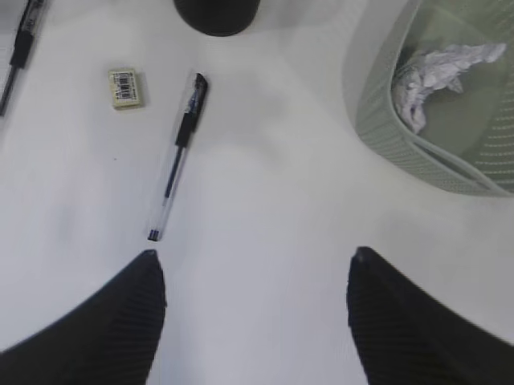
Input: I need to center on the eraser near (124, 87). Shift left or right?
Output: left
Input: I need to center on the basket near (377, 105). Shift left or right?
Output: right
Input: I need to center on the crumpled waste paper near (434, 76). Shift left or right?
Output: right
Input: Looking through the wrist camera, do I go up or down to face the crumpled waste paper near (434, 76) head-on?
Output: up
Input: How far away along the pointing direction is the eraser near (124, 87) from the gripper fingertips? I need it in m.
Output: 0.238 metres
Input: From this vantage point, how far off is the basket near (377, 105)? I need it in m.
Output: 0.301 metres
Input: In the approach direction, what's the distance between the fingertips and the crumpled waste paper near (434, 76)? I need it in m.
Output: 0.222 metres
